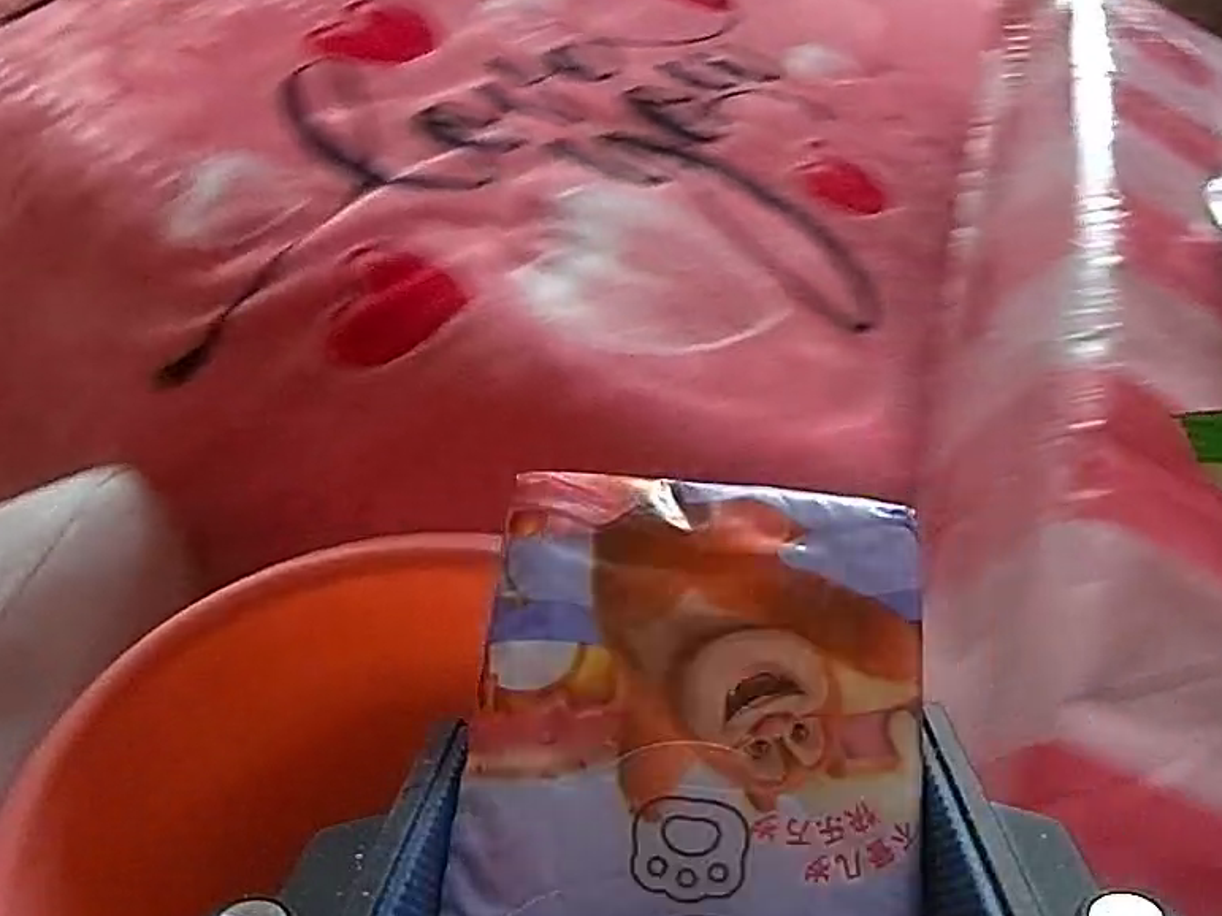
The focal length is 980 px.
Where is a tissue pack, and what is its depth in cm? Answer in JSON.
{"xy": [682, 894], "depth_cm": 9.5}
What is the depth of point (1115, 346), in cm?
23.9
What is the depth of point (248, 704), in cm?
22.0
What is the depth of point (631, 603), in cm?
11.1
